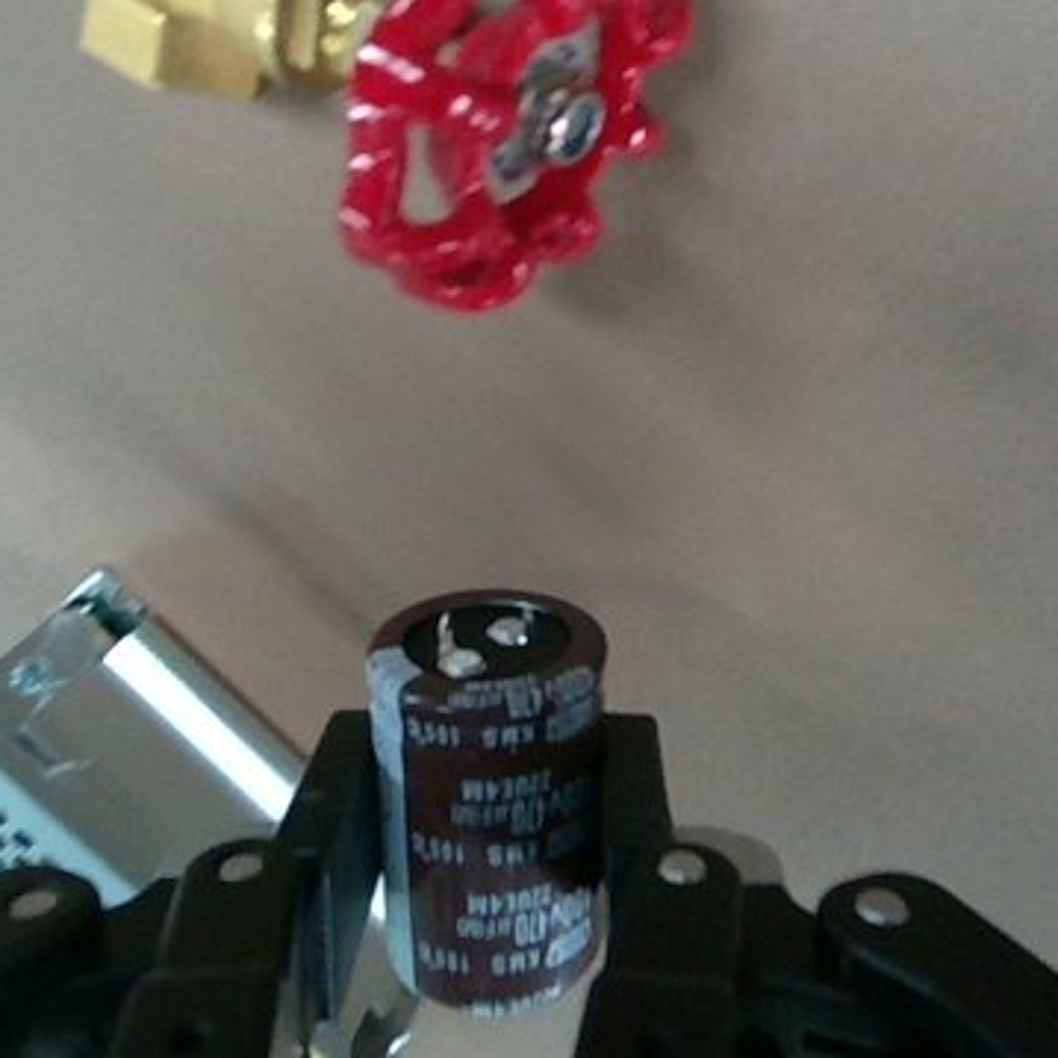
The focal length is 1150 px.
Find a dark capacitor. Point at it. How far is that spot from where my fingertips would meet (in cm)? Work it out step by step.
Where the fingertips would meet: pixel (488, 818), depth ~ 16.4 cm
Dark capacitor: pixel (484, 803), depth ~ 13.5 cm
Ahead = object depth - fingertip depth = 13.5 - 16.4 = -2.9 cm
Right of the fingertips ~ 0.1 cm
Down from the fingertips ~ -1.3 cm
Total distance = sqrt(ahead**2 + right**2 + down**2) = sqrt((-2.9)**2 + 0.1**2 + (-1.3)**2) = 3.2 cm
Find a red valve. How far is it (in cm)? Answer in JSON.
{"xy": [490, 78], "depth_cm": 11.1}
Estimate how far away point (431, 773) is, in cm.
13.5
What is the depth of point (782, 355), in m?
0.160
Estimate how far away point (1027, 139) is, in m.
0.140
